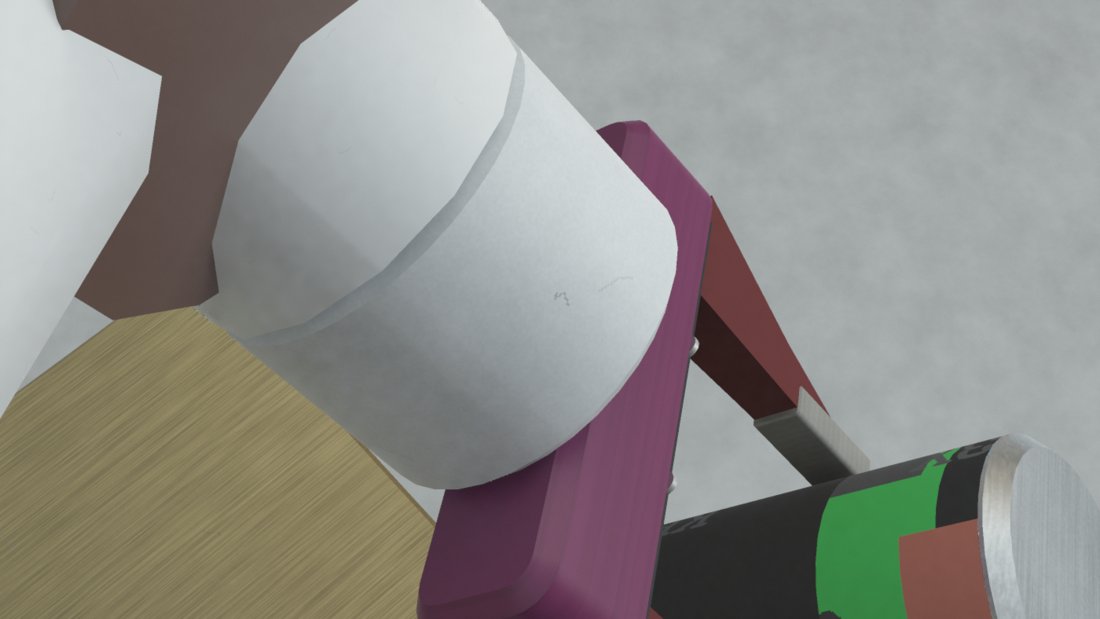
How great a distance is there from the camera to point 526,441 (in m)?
0.26

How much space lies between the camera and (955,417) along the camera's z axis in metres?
1.42

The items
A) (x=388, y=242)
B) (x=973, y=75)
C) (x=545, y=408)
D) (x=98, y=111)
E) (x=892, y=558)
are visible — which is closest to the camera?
(x=98, y=111)

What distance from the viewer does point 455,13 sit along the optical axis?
0.803ft

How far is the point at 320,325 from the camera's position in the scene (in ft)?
0.81

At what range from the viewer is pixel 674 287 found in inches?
12.23

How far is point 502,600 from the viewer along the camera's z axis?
0.26 meters

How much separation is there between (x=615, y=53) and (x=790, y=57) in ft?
0.59

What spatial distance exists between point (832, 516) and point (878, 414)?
3.647ft

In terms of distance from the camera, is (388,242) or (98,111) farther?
(388,242)

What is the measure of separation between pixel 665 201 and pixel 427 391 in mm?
85

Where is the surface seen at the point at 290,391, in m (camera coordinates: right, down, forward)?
(-0.102, 0.032, 0.608)

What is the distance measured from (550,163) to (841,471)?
152 millimetres

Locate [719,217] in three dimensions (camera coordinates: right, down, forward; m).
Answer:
(0.039, -0.021, 0.354)

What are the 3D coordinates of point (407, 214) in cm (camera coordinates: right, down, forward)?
(-2.2, -1.5, 23.7)

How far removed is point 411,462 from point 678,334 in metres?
0.06

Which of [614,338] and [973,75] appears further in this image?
[973,75]

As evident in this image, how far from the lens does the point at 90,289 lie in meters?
0.21

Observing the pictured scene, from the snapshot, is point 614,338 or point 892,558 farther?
point 892,558

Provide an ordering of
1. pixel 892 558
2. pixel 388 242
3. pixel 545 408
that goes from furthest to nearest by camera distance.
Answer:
pixel 892 558, pixel 545 408, pixel 388 242

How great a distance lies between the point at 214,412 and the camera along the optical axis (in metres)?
0.60

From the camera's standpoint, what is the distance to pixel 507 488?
0.889 feet

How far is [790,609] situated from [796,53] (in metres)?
1.32
